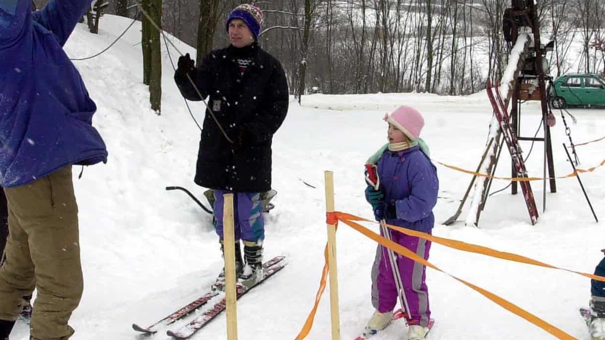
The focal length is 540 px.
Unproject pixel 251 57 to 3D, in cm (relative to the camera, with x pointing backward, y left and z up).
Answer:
(-401, 38, 84)

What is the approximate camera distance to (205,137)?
161 inches

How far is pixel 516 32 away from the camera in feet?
23.4

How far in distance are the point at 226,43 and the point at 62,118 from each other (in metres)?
25.3

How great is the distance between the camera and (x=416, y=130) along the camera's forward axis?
10.6ft

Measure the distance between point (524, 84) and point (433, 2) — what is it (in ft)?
99.1

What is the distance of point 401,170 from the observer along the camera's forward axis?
10.8ft

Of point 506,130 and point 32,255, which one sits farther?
point 506,130

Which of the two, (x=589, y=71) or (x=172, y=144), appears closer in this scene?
(x=172, y=144)

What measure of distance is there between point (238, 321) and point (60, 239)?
1413 millimetres

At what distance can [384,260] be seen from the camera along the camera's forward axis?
3.39 metres

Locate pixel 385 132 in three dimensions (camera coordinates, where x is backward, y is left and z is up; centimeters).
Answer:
(-1199, -184, 84)

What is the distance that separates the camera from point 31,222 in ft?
8.34

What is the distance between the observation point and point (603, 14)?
31.3 metres

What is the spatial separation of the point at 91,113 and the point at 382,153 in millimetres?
1721

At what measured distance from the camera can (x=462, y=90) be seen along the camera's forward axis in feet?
115

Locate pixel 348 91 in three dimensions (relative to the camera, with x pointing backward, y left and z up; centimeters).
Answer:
(-4051, -349, 595)

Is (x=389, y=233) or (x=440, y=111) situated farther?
(x=440, y=111)

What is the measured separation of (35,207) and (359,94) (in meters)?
28.2

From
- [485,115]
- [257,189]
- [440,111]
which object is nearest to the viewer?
[257,189]

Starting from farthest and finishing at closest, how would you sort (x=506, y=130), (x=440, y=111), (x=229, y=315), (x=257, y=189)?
(x=440, y=111), (x=506, y=130), (x=257, y=189), (x=229, y=315)

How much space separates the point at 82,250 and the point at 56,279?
2.49 m

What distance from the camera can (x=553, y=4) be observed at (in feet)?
99.2
